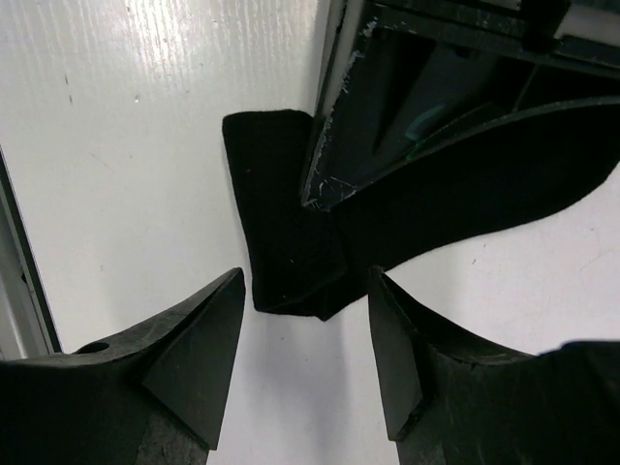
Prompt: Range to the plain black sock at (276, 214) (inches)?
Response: Approximately 6.9 in.

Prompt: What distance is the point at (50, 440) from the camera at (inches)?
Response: The depth is 1.9 in.

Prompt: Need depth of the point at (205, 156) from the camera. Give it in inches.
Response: It's 6.8 in away.

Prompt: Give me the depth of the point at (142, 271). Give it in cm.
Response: I'd say 18.5 cm.

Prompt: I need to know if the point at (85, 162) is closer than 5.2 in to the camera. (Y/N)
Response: N

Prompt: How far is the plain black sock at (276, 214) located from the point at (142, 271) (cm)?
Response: Estimated: 7.3 cm.

